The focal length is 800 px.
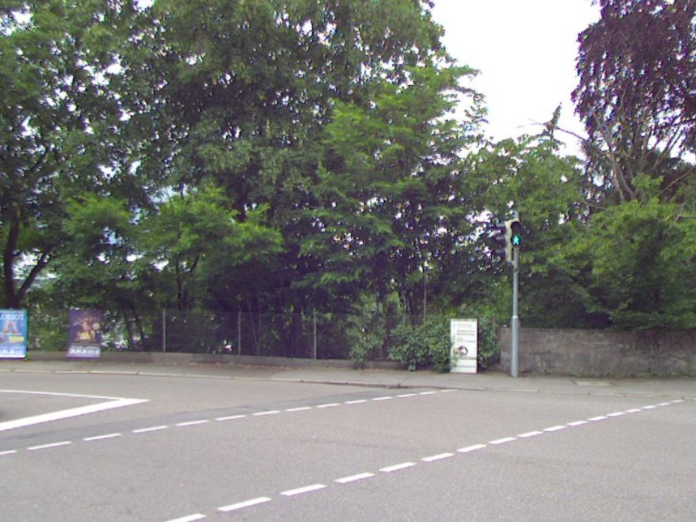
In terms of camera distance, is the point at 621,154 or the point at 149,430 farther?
the point at 621,154

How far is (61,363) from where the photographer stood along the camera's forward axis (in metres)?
19.4

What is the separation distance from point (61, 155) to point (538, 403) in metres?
17.6

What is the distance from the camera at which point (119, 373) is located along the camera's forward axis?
18.1 m

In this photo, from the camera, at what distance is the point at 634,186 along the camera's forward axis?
20.4 metres

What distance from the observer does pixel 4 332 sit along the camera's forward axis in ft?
66.4

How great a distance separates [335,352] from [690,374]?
9.16 meters

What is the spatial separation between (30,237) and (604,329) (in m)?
17.7

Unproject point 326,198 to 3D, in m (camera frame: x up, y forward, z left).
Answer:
(1.49, 20.40, 0.54)

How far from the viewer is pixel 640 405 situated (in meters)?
13.1

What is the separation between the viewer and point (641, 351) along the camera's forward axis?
58.3ft

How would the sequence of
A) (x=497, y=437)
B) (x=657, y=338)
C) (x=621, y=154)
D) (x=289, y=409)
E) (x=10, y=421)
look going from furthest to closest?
(x=621, y=154) > (x=657, y=338) > (x=289, y=409) > (x=10, y=421) > (x=497, y=437)

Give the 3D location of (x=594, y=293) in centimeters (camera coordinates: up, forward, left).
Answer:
(-70, 1800, -548)

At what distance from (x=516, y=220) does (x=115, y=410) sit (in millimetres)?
9301

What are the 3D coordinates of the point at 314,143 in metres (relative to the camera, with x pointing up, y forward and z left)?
(2.69, 19.49, 0.81)

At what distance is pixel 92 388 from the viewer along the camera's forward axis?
49.0 feet

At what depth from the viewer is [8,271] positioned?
24963 millimetres

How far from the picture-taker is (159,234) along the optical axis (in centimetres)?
2005

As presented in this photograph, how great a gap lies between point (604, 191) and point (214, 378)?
13027 mm

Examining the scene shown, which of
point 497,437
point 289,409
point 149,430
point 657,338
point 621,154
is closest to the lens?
point 497,437

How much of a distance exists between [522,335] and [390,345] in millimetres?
2989

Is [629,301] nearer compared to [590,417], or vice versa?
[590,417]

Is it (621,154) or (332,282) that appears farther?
(621,154)
